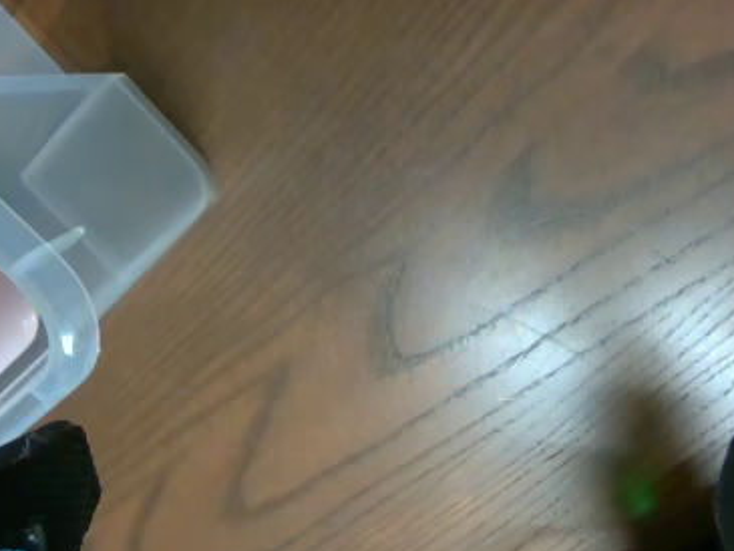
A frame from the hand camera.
whats the distance gripper tips -> the container at (47, 159)
Tell me briefly. That's about 27.3 centimeters.
